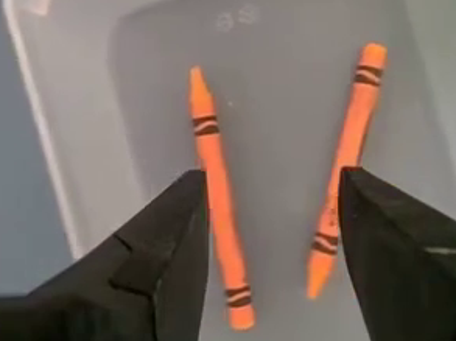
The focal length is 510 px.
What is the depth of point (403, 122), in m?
0.183
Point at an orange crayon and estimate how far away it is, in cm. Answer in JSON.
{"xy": [369, 73], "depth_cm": 17.9}
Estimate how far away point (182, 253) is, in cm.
7.4
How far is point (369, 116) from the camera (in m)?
0.180
